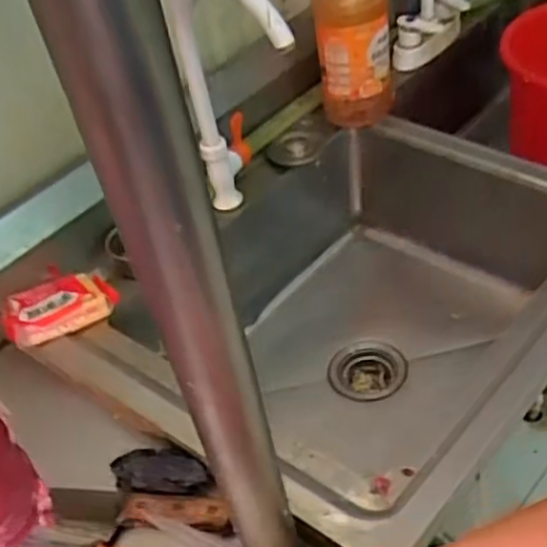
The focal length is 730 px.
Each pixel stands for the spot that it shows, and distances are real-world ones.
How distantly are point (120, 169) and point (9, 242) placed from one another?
60.2cm

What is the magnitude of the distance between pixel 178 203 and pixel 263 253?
2.749ft

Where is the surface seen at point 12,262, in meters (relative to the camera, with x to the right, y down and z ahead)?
(-0.311, -0.007, 0.935)

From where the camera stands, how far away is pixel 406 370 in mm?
1054

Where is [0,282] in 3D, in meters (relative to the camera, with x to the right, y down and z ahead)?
(-0.333, 0.016, 0.953)

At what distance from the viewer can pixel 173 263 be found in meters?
0.408

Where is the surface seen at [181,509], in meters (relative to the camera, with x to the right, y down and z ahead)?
(-0.093, 0.239, 0.729)

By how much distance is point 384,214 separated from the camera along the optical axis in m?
1.304

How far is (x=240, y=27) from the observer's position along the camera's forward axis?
1.079 meters

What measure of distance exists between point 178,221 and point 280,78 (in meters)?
0.772

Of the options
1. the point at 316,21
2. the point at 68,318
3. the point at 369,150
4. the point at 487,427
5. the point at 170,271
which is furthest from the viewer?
the point at 369,150

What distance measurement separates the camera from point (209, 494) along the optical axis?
2.415 feet

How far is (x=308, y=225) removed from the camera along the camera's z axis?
1.240 meters

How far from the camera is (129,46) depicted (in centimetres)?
34.7

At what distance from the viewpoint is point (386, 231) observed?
1296mm

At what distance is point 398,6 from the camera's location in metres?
1.187

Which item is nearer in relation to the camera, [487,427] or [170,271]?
[170,271]

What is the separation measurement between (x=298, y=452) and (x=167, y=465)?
13.4 cm

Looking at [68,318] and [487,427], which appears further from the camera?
[68,318]

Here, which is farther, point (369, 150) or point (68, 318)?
point (369, 150)

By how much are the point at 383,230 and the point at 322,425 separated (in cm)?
41.6

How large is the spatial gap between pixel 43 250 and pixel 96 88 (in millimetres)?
638

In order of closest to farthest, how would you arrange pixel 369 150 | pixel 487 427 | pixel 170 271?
pixel 170 271 → pixel 487 427 → pixel 369 150
